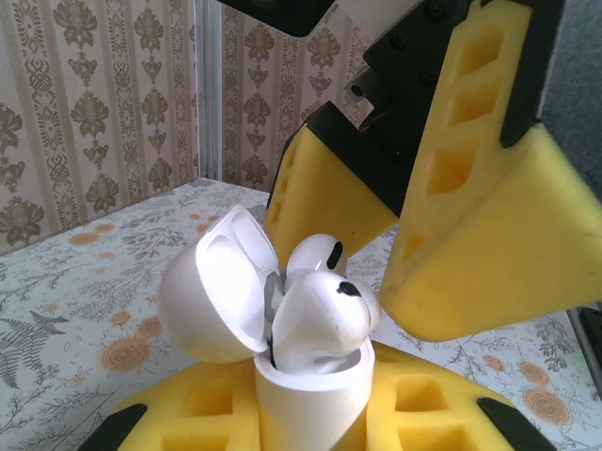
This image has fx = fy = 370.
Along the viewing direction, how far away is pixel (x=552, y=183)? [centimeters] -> Approximately 5.0cm.
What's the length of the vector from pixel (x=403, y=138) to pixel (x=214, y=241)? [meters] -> 0.106m
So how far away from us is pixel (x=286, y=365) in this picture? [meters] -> I'd say 0.065m.
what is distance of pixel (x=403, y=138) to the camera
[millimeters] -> About 151mm from the camera.
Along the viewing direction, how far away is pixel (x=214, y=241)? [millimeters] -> 71mm from the camera.
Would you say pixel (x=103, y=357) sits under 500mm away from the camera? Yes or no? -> Yes.
